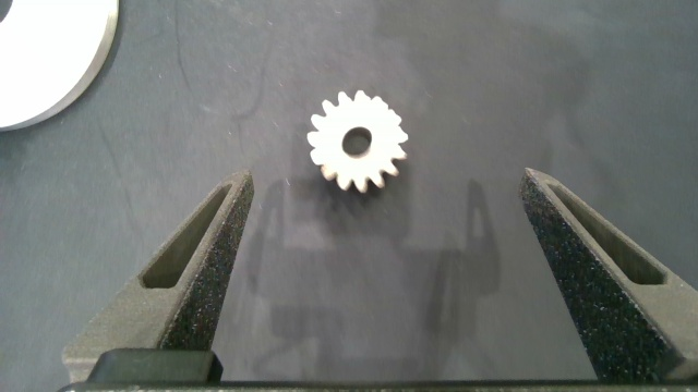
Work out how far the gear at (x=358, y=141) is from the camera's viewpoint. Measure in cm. I'd estimate 16 cm.
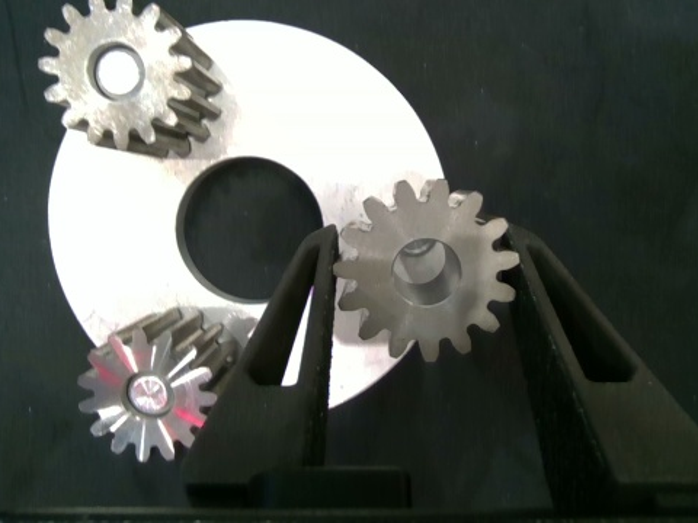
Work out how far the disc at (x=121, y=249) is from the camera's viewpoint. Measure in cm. I'd estimate 17 cm.
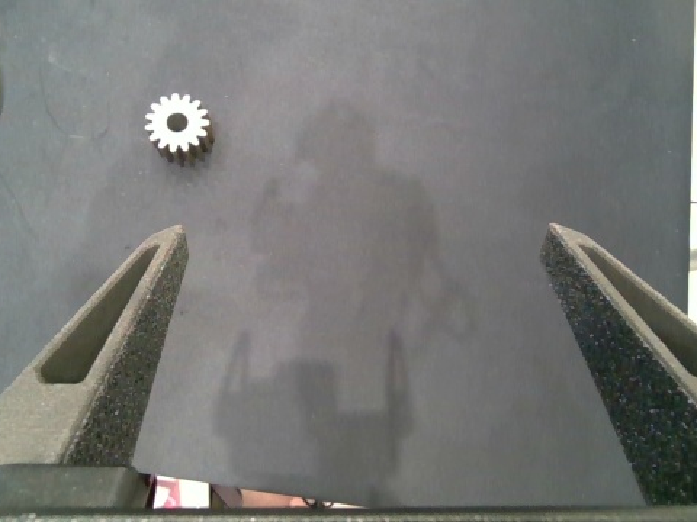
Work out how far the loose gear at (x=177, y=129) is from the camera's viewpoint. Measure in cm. I'd estimate 32 cm.
